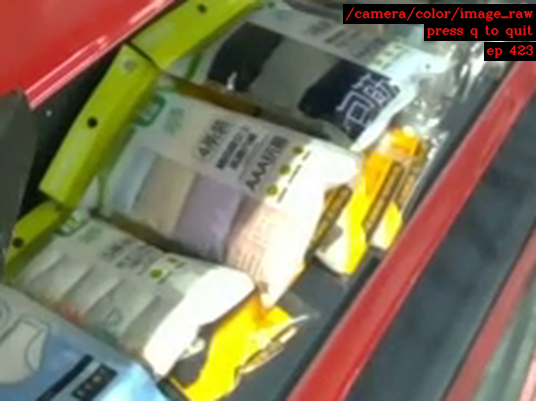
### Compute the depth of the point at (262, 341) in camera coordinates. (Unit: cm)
59.9 centimeters

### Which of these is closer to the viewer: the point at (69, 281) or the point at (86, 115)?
the point at (69, 281)

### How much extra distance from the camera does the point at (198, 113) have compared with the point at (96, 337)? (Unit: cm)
11.4 centimeters

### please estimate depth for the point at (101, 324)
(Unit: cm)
56.3 centimeters

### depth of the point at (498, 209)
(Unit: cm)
122.5 centimeters

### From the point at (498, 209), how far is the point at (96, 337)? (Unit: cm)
81.8 centimeters

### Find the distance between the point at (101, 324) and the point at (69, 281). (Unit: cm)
5.8 centimeters

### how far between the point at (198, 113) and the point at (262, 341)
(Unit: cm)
20.0 centimeters

